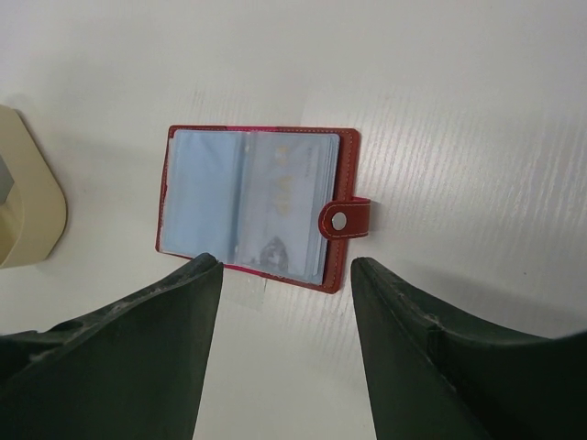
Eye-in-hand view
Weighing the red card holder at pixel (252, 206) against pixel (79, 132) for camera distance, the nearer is the red card holder at pixel (252, 206).
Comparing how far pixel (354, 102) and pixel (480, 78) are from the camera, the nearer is pixel (480, 78).
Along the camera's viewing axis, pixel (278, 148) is 236 mm out.
